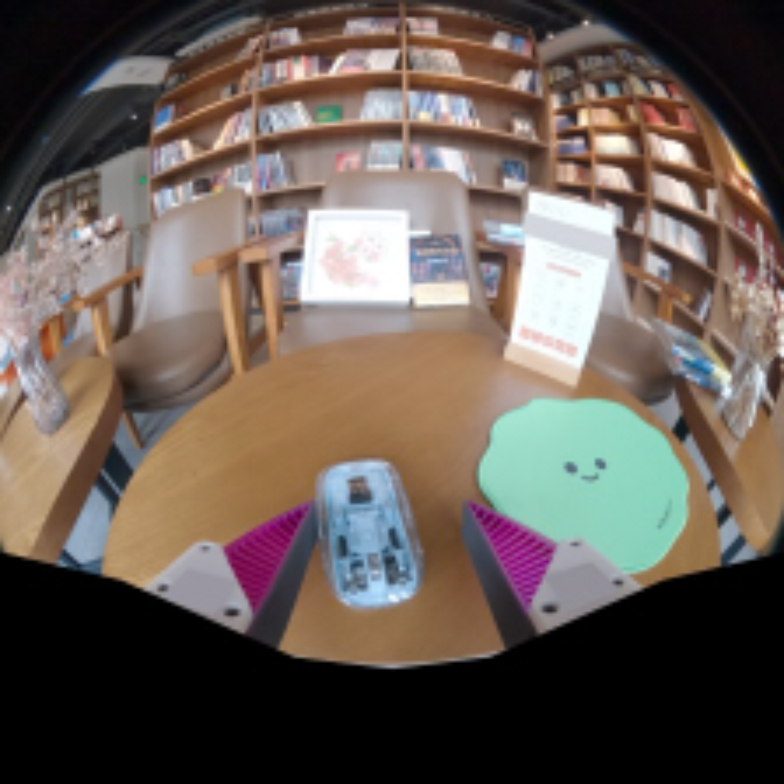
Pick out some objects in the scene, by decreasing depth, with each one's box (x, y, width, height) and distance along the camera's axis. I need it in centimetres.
brown leather chair: [276, 172, 228, 182], 80.5 cm
white picture frame: [301, 210, 109, 94], 79.2 cm
dark blue book: [410, 234, 59, 74], 79.0 cm
brown leather chair: [584, 259, 92, 147], 65.6 cm
brown leather chair: [77, 189, 175, 255], 63.2 cm
white sign stand: [504, 192, 112, 193], 27.2 cm
green mouse pad: [480, 399, 210, 175], 22.3 cm

